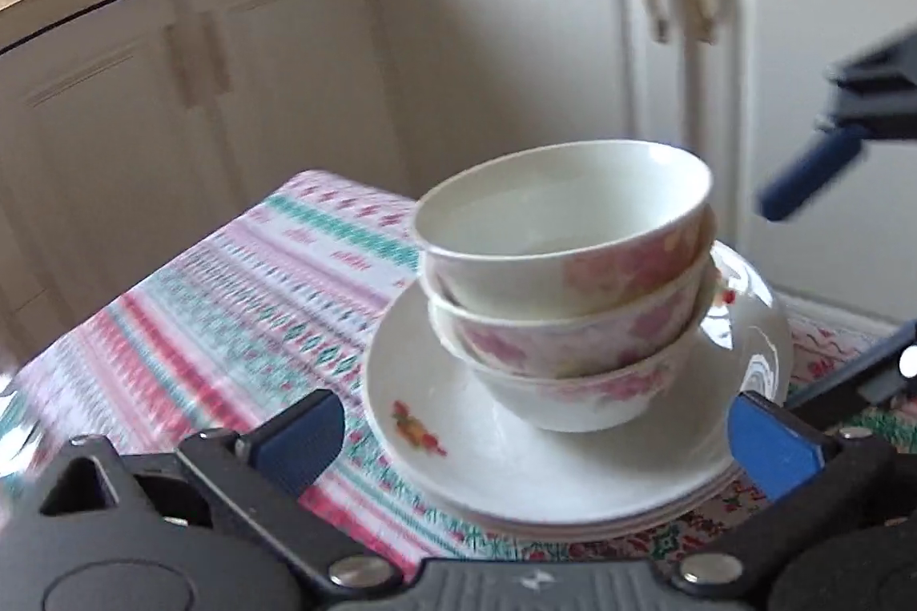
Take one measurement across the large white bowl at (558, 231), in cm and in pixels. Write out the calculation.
Physical span ≈ 8.8 cm
Opposite edges: (426, 254), (703, 208)
Apparent span = √((703 - 426)² + (254 - 208)²) = 281 px
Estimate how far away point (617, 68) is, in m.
0.83
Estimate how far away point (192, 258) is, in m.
0.44
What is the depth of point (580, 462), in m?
0.23
